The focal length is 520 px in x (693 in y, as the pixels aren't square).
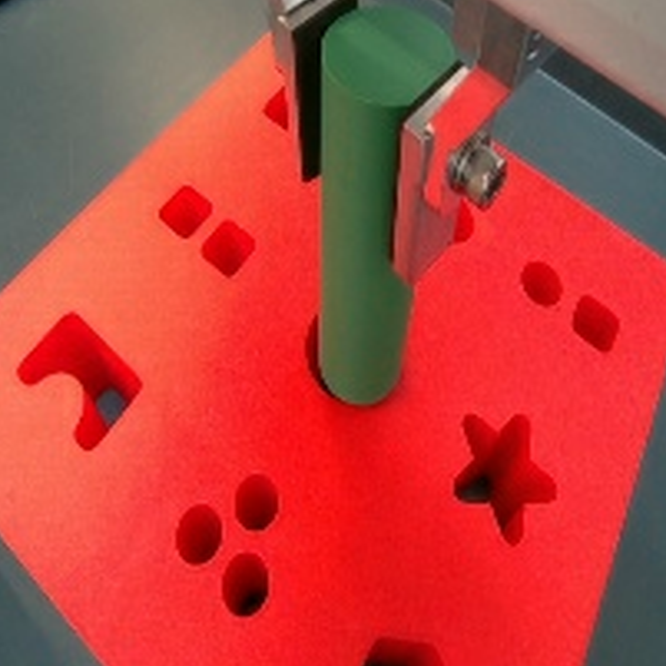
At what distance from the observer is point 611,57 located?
64mm

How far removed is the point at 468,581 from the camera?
0.17m

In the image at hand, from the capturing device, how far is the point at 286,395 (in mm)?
194

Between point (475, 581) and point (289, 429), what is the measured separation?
0.07 meters

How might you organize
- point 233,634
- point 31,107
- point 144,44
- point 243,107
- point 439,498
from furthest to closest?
1. point 144,44
2. point 31,107
3. point 243,107
4. point 439,498
5. point 233,634

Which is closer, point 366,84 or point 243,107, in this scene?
point 366,84

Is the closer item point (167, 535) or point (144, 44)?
point (167, 535)

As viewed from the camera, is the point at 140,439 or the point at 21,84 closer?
the point at 140,439

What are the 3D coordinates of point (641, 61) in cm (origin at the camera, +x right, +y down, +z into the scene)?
(3.8, -2.5, 6.1)

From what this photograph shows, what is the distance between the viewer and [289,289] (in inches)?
8.37

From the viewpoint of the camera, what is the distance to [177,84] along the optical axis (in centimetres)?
32.8

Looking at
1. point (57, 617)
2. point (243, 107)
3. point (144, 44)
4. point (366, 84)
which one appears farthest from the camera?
point (144, 44)

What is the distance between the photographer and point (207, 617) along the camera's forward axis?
0.538 ft

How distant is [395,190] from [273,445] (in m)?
0.09

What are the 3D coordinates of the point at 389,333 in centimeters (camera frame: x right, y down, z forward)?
(1.8, 0.0, 16.7)

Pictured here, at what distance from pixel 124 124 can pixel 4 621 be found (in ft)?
0.68

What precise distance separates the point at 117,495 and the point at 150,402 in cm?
2.7

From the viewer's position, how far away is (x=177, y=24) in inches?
13.82

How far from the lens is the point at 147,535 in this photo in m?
0.17

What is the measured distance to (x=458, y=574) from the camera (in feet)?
0.57

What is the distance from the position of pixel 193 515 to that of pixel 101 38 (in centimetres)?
27.6

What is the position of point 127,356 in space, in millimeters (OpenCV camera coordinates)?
(-77, 6, 197)

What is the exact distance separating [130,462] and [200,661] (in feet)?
0.18
